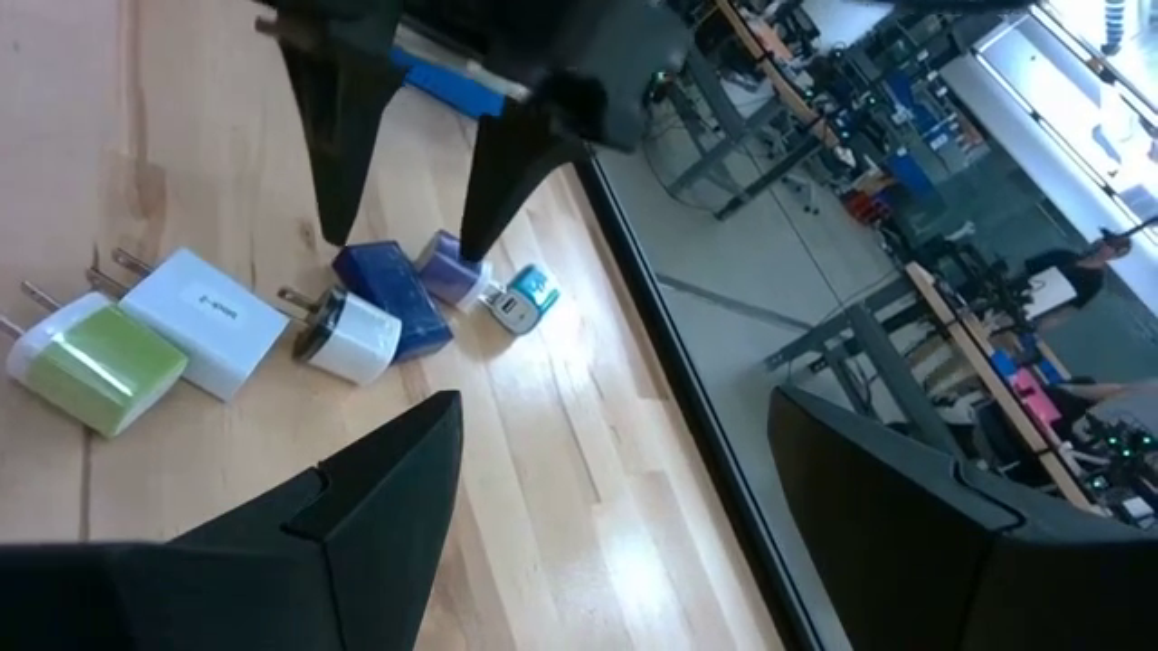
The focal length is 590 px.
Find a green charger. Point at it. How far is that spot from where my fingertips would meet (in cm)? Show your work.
Where the fingertips would meet: at (633, 421), depth ≈ 10.9 cm
Green charger: at (94, 362), depth ≈ 17.3 cm
Forward = object depth - fingertip depth = 17.3 - 10.9 = 6.4 cm
Right of the fingertips ≈ -15.4 cm
Down from the fingertips ≈ -0.6 cm
Straight-line distance = sqrt(forward^2 + right^2 + down^2) = sqrt(6.4^2 + (-15.4)^2 + (-0.6)^2) = 16.7 cm
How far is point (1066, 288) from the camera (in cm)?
262.4
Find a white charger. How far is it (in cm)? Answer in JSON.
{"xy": [187, 299], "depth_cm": 20.7}
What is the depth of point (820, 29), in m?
3.848
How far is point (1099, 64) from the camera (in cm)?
409.5
